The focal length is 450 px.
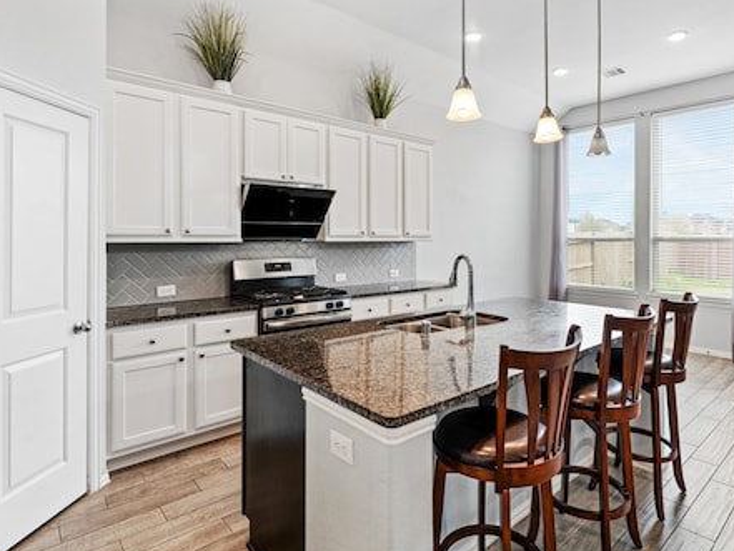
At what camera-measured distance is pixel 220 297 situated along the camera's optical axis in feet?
12.4

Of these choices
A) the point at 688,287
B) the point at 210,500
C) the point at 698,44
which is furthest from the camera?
the point at 688,287

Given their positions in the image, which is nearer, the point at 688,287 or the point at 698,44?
the point at 698,44

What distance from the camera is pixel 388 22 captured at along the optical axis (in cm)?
387

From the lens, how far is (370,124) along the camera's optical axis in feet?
14.6

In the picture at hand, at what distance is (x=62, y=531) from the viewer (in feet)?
7.69

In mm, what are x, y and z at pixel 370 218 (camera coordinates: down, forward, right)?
(-545, 4286, 51)

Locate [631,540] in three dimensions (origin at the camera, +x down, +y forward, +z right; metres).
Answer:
(1.21, 2.01, 1.22)

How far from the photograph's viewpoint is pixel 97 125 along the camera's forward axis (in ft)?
8.66

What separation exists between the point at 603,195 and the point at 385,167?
348 centimetres

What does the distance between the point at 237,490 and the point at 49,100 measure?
7.32 feet

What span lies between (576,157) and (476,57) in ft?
8.41

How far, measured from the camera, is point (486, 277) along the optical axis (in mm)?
6004

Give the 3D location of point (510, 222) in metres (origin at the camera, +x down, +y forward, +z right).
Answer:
(-0.77, 6.31, 2.08)

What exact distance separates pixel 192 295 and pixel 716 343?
5699 millimetres

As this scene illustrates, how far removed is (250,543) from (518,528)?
4.08 feet

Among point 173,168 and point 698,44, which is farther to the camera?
point 698,44

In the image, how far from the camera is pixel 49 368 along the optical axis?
241cm

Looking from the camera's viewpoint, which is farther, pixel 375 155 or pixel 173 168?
pixel 375 155

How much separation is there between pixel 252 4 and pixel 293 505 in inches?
133

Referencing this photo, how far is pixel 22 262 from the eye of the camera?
7.38 feet

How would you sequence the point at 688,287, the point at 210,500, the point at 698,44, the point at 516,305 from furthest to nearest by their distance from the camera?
the point at 688,287 > the point at 698,44 > the point at 516,305 > the point at 210,500

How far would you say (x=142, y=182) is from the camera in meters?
3.05
